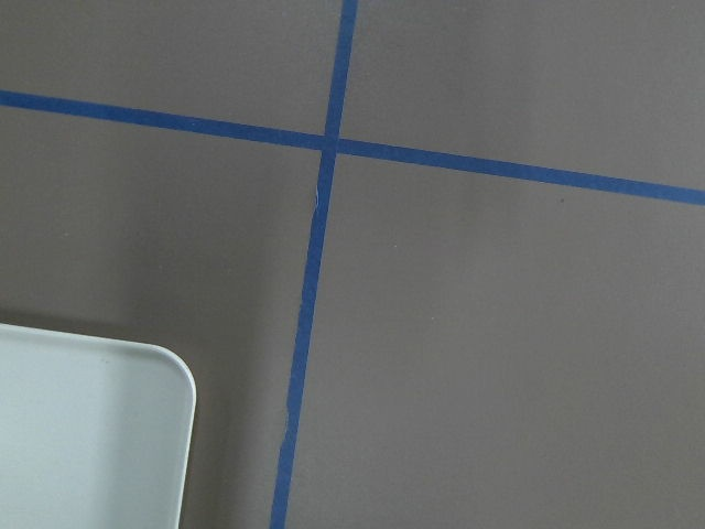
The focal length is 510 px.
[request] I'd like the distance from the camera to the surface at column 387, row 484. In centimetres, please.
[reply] It's 35.1 centimetres away.
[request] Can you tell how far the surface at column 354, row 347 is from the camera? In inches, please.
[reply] Its depth is about 13.7 inches.
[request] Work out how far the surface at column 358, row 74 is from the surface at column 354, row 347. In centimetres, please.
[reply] Roughly 18.6 centimetres.
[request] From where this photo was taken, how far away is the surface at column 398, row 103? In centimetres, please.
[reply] Somewhere near 34.7 centimetres.
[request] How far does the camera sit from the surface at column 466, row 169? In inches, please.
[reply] Somewhere near 13.8 inches.
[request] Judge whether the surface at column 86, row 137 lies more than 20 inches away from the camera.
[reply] no
